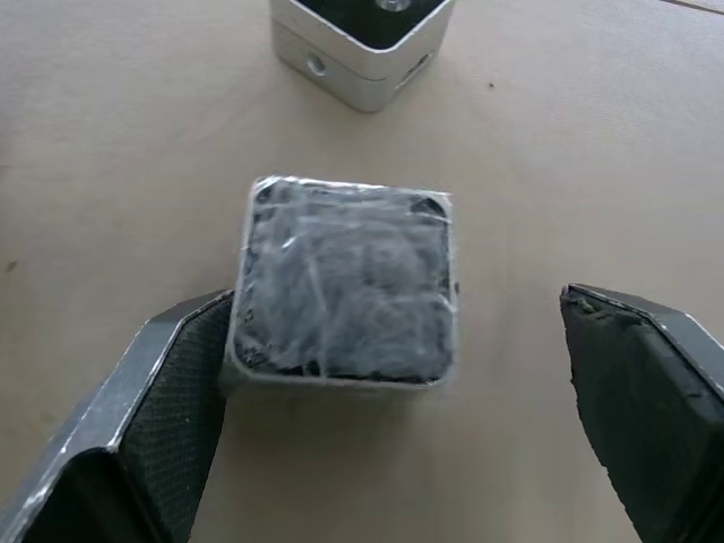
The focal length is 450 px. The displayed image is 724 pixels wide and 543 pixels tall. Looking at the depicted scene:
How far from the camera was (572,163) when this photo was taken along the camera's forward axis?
13.6cm

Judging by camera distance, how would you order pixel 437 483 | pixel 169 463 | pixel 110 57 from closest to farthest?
pixel 169 463 < pixel 437 483 < pixel 110 57

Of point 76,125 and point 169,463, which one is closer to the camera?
point 169,463

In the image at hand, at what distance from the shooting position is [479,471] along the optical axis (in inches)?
3.62

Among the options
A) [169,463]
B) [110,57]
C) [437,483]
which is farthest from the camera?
[110,57]

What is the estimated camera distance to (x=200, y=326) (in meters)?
0.077

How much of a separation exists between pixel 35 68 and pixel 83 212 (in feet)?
0.171

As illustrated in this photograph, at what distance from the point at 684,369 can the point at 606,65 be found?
133mm

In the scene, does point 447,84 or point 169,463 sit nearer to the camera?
point 169,463

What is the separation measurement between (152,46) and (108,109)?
2.6 cm

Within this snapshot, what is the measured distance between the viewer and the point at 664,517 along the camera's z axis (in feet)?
0.210

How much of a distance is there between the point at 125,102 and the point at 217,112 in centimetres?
2.6

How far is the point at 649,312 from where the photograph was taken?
7.1 cm

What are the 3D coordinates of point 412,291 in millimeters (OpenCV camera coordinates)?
(11, 4, 85)

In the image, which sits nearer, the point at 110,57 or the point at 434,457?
the point at 434,457

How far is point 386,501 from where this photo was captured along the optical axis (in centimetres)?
8.9

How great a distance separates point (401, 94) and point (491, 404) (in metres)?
0.094

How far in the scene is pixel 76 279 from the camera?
102 millimetres

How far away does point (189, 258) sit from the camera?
0.107 m

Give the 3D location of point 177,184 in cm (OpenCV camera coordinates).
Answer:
(-4.6, -2.2, 11.5)

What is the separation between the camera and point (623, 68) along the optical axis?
0.511 ft

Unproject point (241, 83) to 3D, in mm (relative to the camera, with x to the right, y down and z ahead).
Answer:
(-34, -56, 132)

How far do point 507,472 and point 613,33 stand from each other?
160mm
